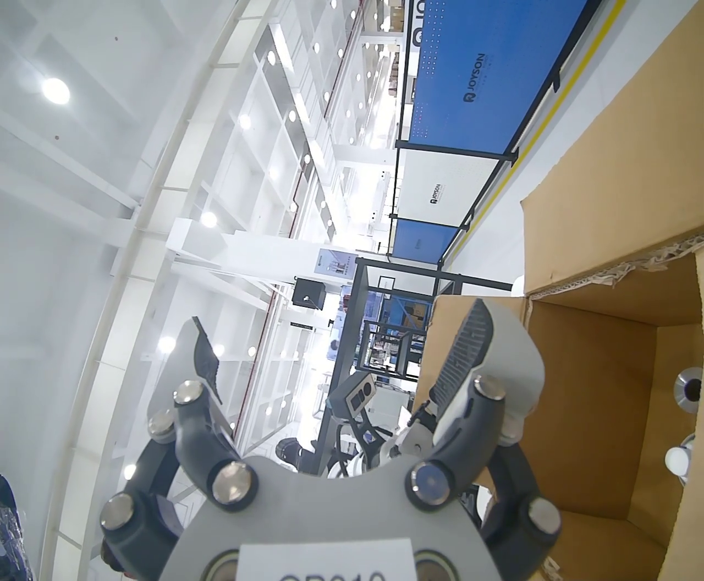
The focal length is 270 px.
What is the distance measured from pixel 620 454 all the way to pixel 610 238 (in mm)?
264

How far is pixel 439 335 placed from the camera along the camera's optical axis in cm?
40.0

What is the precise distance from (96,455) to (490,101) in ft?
16.048

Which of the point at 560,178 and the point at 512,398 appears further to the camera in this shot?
the point at 560,178

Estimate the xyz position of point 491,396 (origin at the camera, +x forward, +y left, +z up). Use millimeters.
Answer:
(67, -38, -26)

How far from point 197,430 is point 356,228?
5908mm

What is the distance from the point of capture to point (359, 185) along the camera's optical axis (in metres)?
5.865

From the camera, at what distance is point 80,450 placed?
2.533m

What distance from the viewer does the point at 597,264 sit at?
0.624 feet

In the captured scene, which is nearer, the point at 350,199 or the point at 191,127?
the point at 191,127

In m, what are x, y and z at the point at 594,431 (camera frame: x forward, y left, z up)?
(0.277, -0.281, -0.151)

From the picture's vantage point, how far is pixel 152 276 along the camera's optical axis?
270.7cm

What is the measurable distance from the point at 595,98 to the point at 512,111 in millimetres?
843

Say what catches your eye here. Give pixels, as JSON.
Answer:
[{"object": "ring", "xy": [689, 388]}]

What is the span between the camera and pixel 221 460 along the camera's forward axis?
66 mm

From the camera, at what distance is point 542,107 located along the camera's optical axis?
200.8 cm

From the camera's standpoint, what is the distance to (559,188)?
0.796 ft

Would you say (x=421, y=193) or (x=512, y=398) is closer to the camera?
(x=512, y=398)
